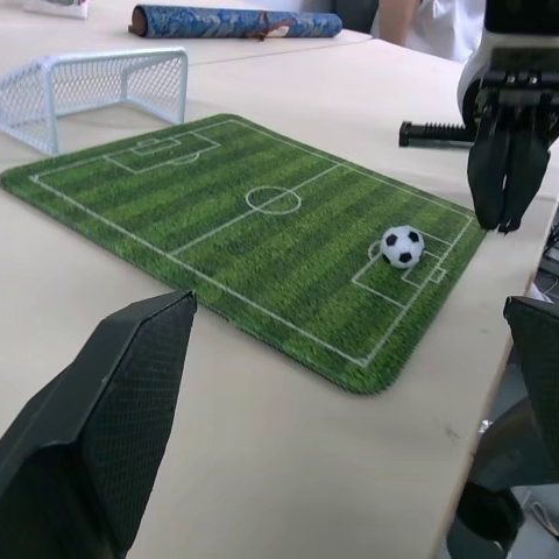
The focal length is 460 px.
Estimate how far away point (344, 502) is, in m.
0.13
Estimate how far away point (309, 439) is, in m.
0.15
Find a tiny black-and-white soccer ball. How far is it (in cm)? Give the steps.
Location: (402, 246)
Endpoints: (380, 246), (424, 246)
Span in pixels = 424 - 380 = 44 px
Physical span ~ 2.3 cm
Distance from the camera = focal length * physical span / span in pixels = 460 * 2.3 / 44 = 24.0 cm
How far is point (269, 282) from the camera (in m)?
0.21
